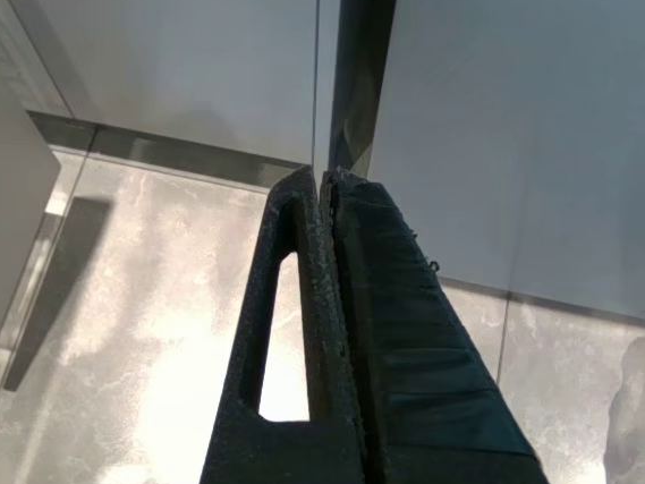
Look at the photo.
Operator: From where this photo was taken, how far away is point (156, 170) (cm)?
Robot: approx. 86.9 cm
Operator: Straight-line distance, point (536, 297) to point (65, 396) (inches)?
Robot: approx. 21.5 in
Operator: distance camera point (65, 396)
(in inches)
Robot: approx. 31.8 in
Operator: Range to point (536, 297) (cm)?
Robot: approx. 84.6 cm
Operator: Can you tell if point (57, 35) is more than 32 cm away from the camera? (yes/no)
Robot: yes
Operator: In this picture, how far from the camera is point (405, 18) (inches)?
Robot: approx. 18.9 in
